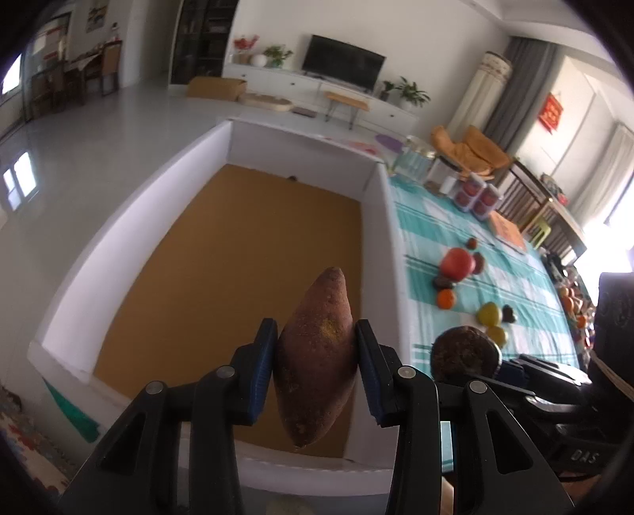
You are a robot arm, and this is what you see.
[request] The white box near 380,222 is less than 40 cm from camera, true? Return a boolean.
[reply] True
[request] For this image, determine the depth of the brown-red sweet potato near 315,353. Roughly is fine.
[reply] About 10 cm.
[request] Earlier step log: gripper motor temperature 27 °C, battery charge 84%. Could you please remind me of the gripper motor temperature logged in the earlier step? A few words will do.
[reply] It was 27 °C.
[request] Give the 3D distance separating the red apple near 458,264 and the dark fruit near 466,353. Roughly is fine.
[reply] About 32 cm.
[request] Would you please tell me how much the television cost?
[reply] Can't tell from the photo.
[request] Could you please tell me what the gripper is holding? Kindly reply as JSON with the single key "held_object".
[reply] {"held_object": "sweet potato"}
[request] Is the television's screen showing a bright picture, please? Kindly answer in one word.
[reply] No
